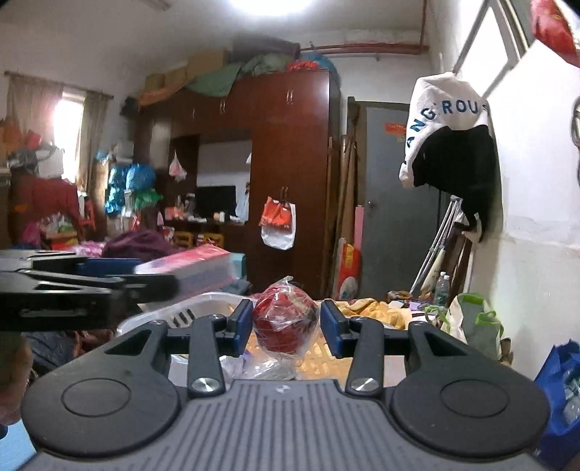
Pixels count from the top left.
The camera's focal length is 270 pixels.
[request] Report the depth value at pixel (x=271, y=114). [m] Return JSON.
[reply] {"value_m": 2.46}
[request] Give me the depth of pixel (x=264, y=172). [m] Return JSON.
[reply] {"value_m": 2.57}
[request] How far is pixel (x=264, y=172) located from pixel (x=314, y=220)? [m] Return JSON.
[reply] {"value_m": 0.68}
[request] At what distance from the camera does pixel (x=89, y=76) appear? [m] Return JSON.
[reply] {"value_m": 2.50}
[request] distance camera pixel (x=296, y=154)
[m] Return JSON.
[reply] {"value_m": 2.43}
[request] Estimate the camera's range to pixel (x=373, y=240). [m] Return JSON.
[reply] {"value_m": 2.58}
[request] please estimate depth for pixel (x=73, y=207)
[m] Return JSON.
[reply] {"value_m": 2.45}
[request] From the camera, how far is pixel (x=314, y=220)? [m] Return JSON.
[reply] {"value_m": 2.44}
